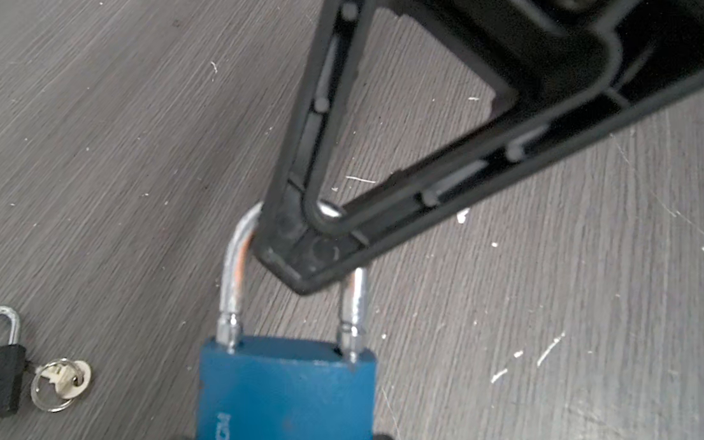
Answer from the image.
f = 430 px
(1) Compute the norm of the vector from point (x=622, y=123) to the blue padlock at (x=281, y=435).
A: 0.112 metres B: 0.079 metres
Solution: B: 0.079 metres
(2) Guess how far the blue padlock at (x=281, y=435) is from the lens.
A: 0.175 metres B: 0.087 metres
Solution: B: 0.087 metres
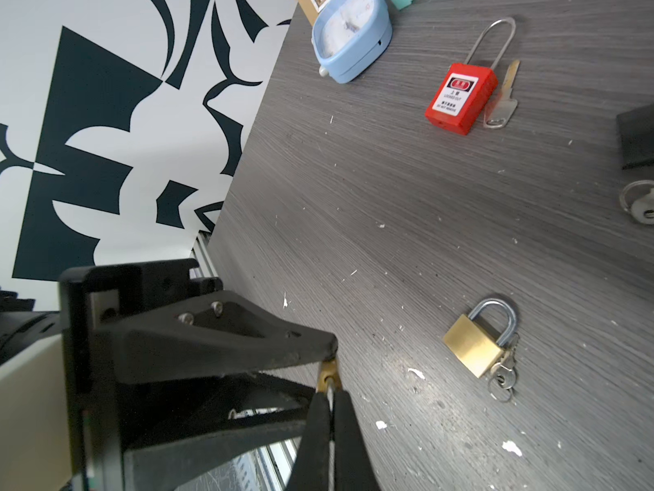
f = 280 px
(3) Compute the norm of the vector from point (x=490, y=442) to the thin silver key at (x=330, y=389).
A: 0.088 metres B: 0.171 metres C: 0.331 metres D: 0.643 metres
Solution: B: 0.171 metres
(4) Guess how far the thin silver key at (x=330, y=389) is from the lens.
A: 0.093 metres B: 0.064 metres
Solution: A: 0.093 metres
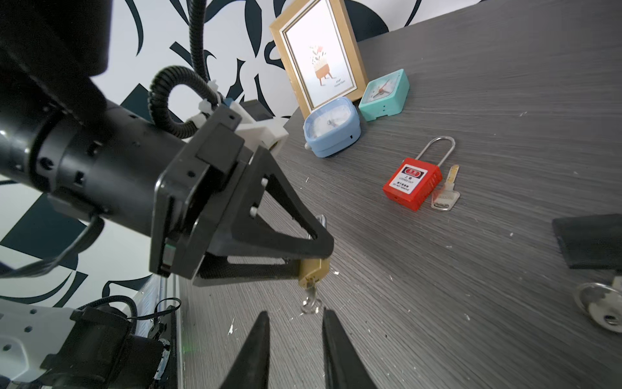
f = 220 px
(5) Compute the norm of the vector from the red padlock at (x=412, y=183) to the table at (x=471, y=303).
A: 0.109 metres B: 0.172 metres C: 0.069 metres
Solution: A: 0.109 metres
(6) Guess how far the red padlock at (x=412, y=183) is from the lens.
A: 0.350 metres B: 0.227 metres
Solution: B: 0.227 metres
